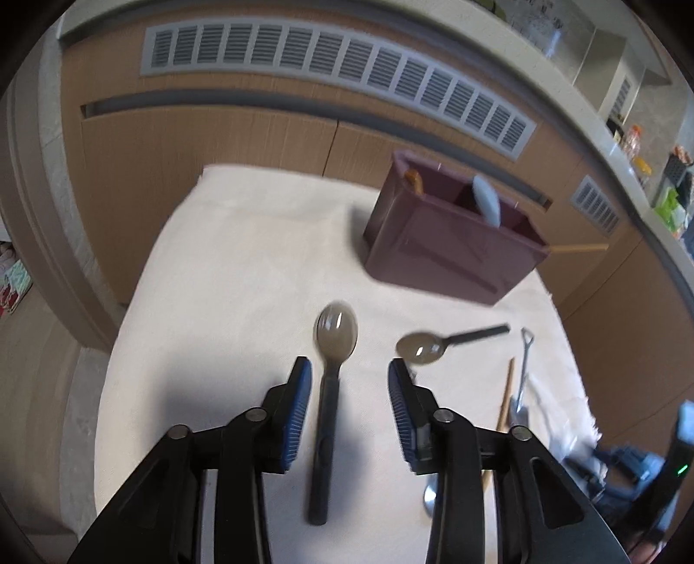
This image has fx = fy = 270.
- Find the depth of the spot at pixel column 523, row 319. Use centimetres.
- 30.3cm
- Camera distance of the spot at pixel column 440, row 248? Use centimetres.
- 22.3cm
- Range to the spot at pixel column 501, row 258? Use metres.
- 0.229m
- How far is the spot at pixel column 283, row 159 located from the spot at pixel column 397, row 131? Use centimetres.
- 16.8cm
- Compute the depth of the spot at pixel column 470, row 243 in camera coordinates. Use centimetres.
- 21.6cm
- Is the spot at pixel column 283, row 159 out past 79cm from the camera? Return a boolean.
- false
